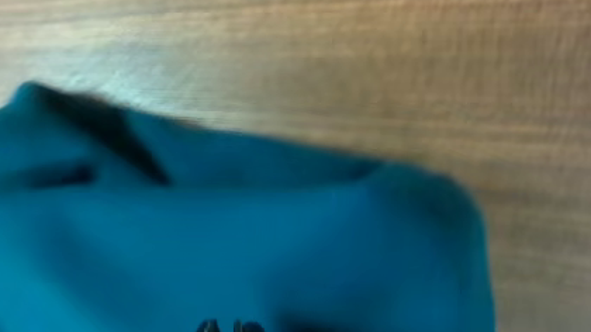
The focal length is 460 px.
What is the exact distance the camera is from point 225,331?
18.0 cm

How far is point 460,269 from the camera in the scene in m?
0.16

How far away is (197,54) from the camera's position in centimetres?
19.1

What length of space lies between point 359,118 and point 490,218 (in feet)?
0.18

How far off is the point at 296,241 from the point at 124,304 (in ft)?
0.27

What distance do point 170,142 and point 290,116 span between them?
0.173ft

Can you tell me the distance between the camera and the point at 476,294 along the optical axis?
16.0 centimetres

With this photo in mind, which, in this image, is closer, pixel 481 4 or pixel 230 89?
pixel 481 4

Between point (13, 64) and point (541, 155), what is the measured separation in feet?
0.77

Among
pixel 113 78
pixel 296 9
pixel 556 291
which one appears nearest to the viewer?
pixel 556 291

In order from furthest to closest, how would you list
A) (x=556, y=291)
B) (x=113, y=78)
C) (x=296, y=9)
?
(x=113, y=78), (x=296, y=9), (x=556, y=291)

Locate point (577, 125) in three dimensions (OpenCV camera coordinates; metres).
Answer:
(0.089, -0.013, 0.157)

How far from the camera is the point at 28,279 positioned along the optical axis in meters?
0.19

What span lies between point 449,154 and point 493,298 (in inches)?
2.00

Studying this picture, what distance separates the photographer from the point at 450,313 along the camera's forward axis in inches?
6.32

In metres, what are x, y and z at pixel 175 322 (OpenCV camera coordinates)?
(-0.050, 0.065, 0.184)

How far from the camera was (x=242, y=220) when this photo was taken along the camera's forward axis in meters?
0.17

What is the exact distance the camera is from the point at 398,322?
0.16m

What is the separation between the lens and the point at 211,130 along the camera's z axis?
188mm

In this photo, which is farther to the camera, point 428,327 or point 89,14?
point 89,14

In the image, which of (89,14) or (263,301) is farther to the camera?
(89,14)

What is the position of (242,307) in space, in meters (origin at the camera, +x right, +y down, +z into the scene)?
(-0.021, 0.056, 0.179)

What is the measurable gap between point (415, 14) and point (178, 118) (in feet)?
0.33
